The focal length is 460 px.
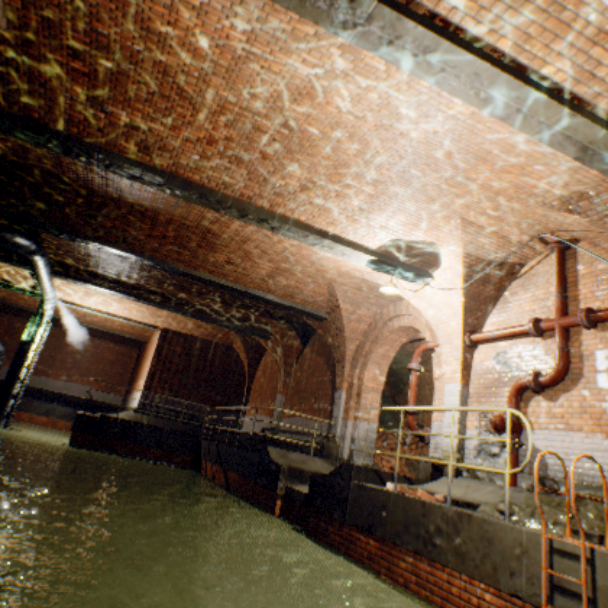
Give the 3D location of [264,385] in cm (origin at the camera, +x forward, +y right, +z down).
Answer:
(2170, -188, 363)

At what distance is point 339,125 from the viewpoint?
6638 mm

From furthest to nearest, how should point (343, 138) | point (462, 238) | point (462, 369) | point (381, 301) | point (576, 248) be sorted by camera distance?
1. point (381, 301)
2. point (462, 369)
3. point (462, 238)
4. point (576, 248)
5. point (343, 138)

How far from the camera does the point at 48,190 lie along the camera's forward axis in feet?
34.6

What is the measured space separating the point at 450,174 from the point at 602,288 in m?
3.25

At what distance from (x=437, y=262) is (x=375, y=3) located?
6.43m

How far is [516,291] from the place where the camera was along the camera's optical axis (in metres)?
9.64

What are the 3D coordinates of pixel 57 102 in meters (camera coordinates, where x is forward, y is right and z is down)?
(6.97, -3.98, -3.26)

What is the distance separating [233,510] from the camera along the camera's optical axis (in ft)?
46.5

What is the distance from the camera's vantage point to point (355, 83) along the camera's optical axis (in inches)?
221

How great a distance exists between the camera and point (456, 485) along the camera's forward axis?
910 centimetres

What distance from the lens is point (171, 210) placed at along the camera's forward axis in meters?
10.5

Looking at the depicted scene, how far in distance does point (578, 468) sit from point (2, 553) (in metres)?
17.5

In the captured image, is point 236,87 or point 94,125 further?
point 94,125

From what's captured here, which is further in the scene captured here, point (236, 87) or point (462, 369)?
point (462, 369)

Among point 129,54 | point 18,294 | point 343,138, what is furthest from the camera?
point 18,294

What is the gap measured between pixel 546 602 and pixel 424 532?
6.64 ft

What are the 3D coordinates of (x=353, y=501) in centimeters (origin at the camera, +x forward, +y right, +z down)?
(869, 86, 344)

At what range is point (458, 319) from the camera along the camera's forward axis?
404 inches

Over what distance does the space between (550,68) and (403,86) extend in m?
1.55

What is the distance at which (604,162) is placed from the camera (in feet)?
19.0

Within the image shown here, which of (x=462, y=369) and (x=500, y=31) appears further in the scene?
(x=462, y=369)

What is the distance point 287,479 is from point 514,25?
34.4ft
